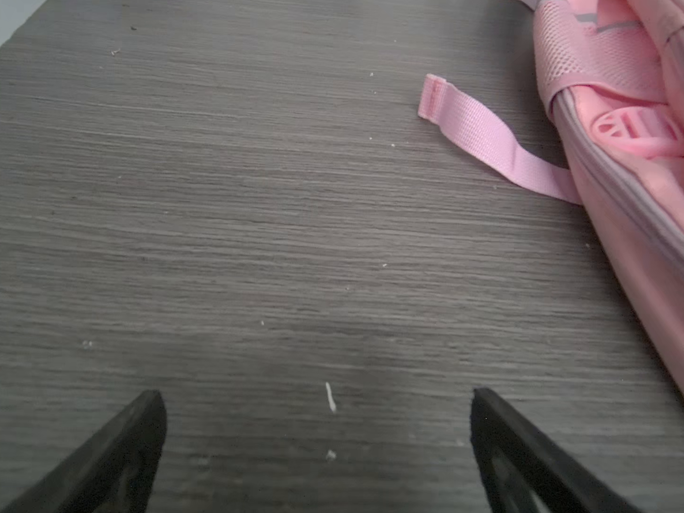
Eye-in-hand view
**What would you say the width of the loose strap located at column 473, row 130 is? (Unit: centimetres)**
2.6cm

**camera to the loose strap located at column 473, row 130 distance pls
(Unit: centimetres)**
19.6cm

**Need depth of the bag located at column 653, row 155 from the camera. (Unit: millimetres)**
159mm

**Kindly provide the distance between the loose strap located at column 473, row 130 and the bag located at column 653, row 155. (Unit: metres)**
0.084m

